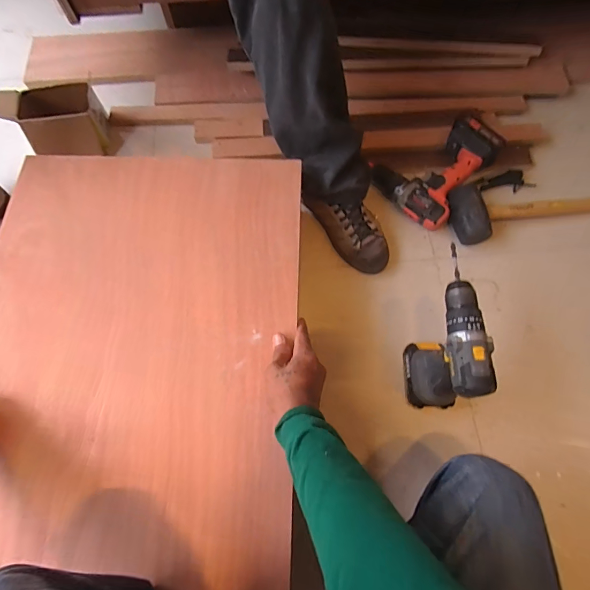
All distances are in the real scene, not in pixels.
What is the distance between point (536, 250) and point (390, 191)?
30.6 cm

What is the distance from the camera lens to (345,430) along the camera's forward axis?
25.81 inches

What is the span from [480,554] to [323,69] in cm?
64.8

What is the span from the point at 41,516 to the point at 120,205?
45.4 cm

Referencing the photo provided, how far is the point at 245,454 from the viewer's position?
490 millimetres

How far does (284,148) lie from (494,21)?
0.764 meters

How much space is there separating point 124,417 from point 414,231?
64.2 centimetres

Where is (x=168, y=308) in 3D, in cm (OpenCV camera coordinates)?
(-19.2, 2.1, 55.9)

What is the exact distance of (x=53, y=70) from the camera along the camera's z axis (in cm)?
89.2

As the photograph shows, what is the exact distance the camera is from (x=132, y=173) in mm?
641

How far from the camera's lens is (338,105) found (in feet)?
2.035

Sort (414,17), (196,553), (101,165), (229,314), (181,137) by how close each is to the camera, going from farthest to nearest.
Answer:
(414,17) > (181,137) > (101,165) > (229,314) > (196,553)

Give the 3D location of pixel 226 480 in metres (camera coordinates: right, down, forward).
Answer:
(-0.089, 0.241, 0.479)

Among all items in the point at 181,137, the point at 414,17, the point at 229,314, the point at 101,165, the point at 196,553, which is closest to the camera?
the point at 196,553

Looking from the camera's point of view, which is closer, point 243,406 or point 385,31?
point 243,406

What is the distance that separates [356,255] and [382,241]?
5.8cm

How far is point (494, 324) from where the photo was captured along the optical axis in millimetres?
724

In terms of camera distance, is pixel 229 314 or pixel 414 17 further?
pixel 414 17

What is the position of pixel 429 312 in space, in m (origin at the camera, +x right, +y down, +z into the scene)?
(0.259, 0.034, 0.713)

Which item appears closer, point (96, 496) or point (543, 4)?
point (96, 496)

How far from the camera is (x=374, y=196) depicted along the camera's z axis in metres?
0.797

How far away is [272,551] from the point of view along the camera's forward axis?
448 millimetres

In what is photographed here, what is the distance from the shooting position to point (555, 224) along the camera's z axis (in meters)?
0.748
